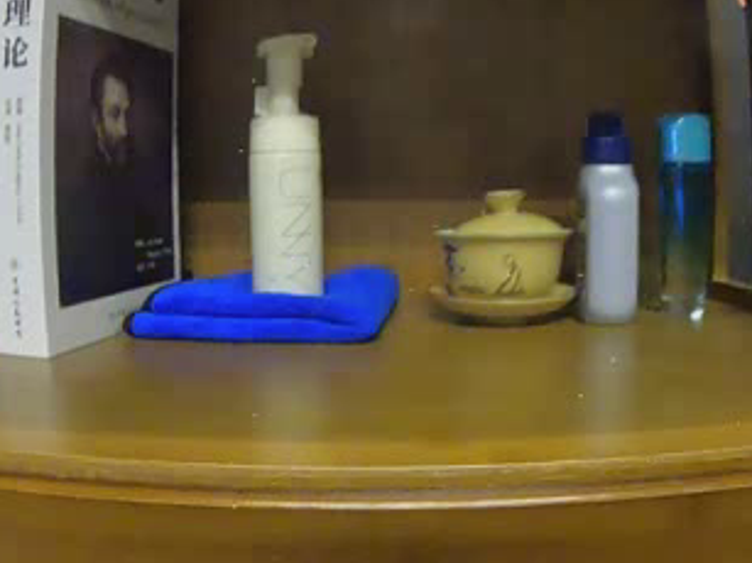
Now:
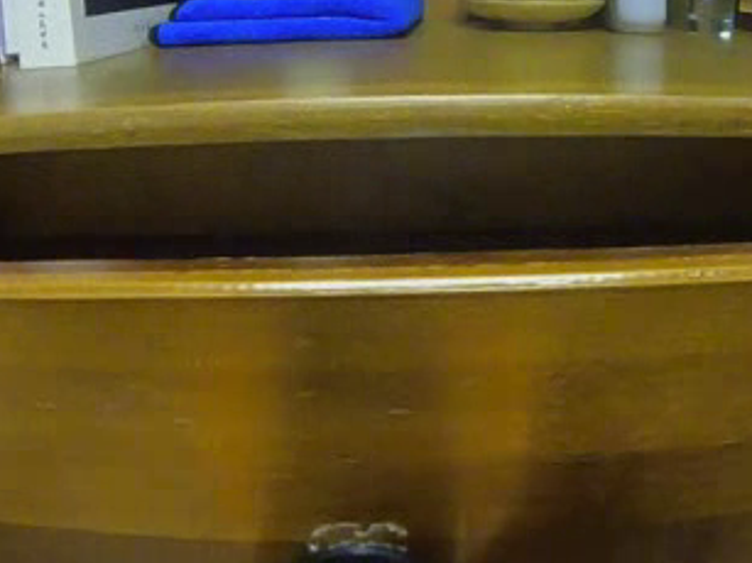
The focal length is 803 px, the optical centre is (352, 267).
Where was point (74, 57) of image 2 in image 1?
[48, 350]
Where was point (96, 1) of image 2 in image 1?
[71, 291]
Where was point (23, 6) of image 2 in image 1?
out of view
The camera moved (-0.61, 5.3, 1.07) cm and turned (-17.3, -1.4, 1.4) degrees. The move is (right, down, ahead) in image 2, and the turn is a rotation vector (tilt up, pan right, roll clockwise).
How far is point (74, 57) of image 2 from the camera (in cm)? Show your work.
In image 1: (48, 350)
Lens distortion: too large to triangulate
Depth by eye ≈ 36.6 cm
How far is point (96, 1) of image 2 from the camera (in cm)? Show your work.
In image 1: (71, 291)
Lens distortion: too large to triangulate
Depth by eye ≈ 37.8 cm
